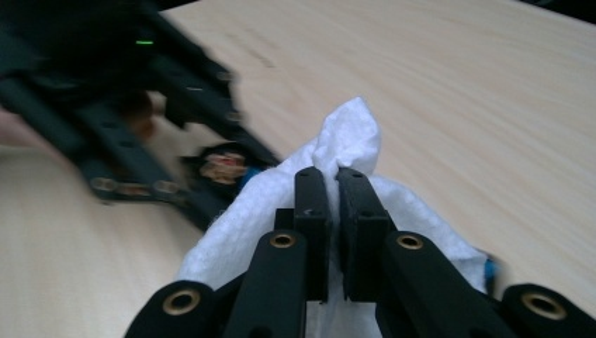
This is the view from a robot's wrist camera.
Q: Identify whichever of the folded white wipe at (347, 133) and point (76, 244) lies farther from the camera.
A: point (76, 244)
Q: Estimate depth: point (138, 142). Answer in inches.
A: 5.0
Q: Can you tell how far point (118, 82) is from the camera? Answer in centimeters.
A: 13.5
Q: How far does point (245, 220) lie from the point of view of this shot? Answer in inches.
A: 3.4
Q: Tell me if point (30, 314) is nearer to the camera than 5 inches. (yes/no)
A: no
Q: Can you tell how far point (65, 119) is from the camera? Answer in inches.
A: 4.8
